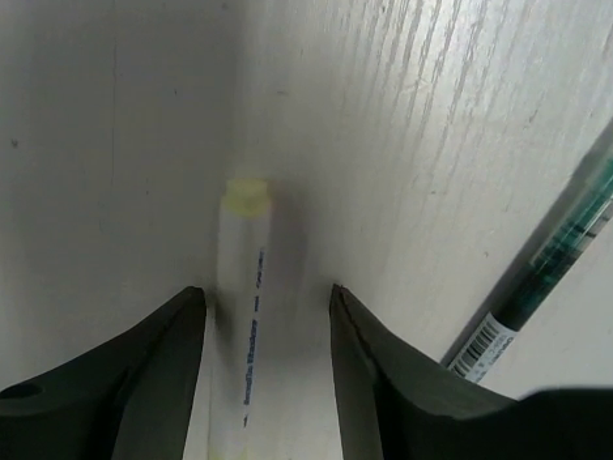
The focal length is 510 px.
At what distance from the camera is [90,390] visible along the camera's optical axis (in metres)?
0.073

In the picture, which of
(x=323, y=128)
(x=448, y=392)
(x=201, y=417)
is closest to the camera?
(x=448, y=392)

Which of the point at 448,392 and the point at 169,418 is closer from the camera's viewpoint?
the point at 448,392

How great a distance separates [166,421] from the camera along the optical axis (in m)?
0.103

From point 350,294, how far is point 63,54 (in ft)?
0.303

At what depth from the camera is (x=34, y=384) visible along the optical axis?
7.6 cm

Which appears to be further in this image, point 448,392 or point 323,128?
point 323,128

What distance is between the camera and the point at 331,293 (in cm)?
14.8

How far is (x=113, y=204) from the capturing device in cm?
13.5

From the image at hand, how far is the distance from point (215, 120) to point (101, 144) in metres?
0.030

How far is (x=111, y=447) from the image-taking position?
70 mm

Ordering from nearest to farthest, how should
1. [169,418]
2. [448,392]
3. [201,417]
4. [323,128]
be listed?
[448,392]
[169,418]
[323,128]
[201,417]

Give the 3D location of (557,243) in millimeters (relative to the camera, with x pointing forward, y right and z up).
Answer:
(139, 67, -4)

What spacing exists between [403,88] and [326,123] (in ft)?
0.066

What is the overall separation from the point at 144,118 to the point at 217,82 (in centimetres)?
2.0

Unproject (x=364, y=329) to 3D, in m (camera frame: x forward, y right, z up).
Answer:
(0.108, 0.012, -0.021)

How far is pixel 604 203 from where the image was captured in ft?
0.433

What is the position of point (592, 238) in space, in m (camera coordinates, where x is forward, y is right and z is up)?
(0.136, 0.075, -0.002)

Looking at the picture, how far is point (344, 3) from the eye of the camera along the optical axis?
11.6 centimetres

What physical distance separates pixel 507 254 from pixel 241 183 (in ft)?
0.251

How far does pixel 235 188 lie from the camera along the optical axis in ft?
0.436

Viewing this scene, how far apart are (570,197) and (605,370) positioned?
0.212 feet
